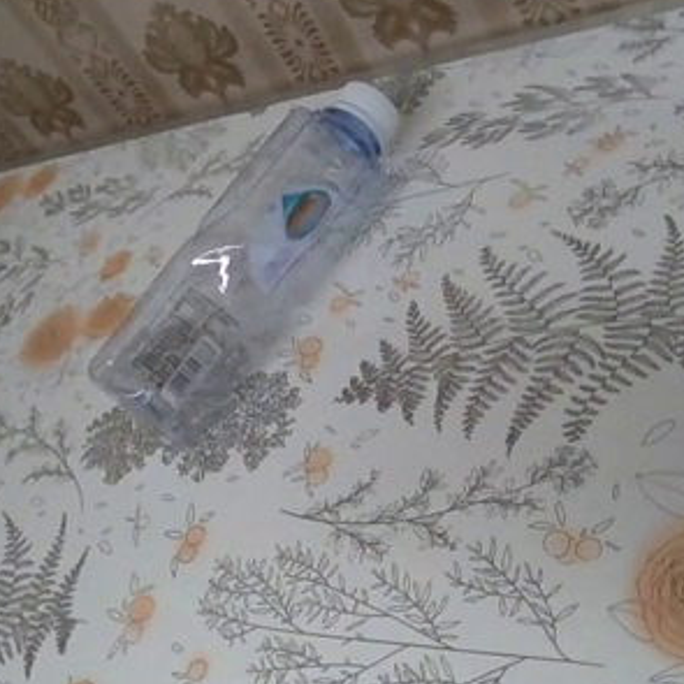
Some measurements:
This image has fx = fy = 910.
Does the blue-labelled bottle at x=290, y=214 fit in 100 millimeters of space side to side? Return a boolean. True
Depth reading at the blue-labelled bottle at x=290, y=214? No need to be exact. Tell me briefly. The camera is 424 millimeters from the blue-labelled bottle at x=290, y=214.
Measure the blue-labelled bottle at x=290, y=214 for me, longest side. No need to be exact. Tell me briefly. It comes to about 180 millimeters.
